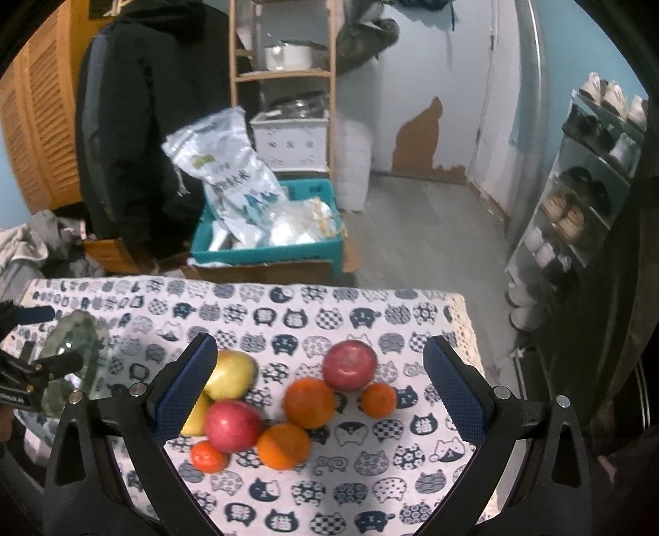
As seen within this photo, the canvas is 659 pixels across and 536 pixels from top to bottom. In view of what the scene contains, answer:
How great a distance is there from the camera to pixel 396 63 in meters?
1.025

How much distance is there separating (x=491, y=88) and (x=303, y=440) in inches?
72.25

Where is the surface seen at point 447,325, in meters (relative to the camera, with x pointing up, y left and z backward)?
(-0.091, -0.202, -0.357)

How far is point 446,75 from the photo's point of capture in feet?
3.358

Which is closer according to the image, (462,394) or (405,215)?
(462,394)

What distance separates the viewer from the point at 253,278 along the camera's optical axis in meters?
0.583

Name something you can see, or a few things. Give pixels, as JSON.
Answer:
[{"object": "tablecloth", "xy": [370, 486]}]

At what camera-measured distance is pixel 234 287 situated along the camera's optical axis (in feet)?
1.356

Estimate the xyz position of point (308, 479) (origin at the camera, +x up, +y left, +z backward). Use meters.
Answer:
(-0.260, 0.013, -0.230)

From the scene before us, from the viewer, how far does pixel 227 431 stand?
0.225 m

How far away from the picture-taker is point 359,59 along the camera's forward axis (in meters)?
0.575

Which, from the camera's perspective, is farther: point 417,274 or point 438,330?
point 417,274

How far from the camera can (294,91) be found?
0.799 metres

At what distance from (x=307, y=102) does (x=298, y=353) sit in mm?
724

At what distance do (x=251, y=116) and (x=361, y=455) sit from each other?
98.8cm

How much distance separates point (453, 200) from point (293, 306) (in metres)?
1.392

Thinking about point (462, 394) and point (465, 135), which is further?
point (465, 135)

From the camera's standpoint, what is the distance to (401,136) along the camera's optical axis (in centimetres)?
135.6
